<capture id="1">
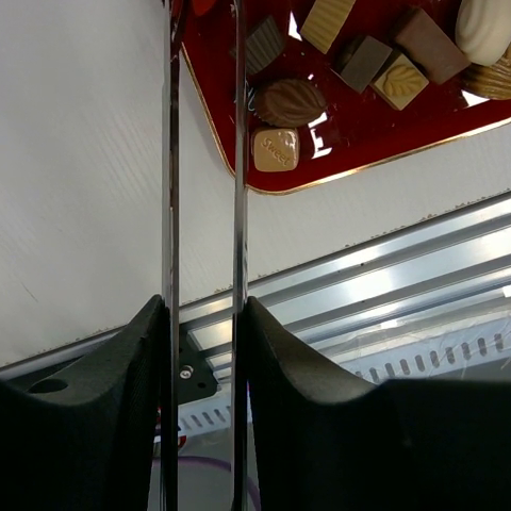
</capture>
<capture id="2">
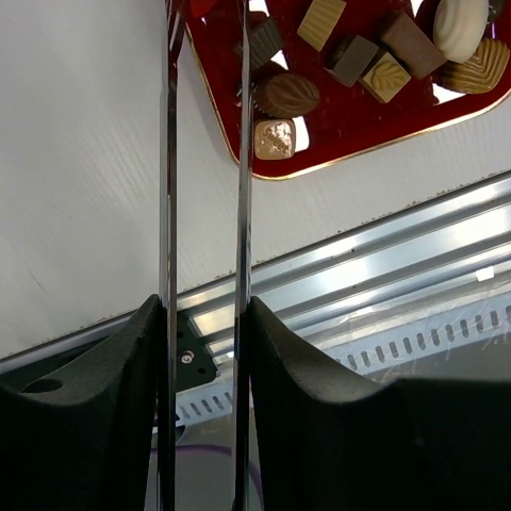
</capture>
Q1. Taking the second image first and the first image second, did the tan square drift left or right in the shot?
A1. left

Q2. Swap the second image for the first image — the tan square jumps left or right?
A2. left

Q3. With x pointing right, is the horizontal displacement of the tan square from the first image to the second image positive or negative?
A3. positive

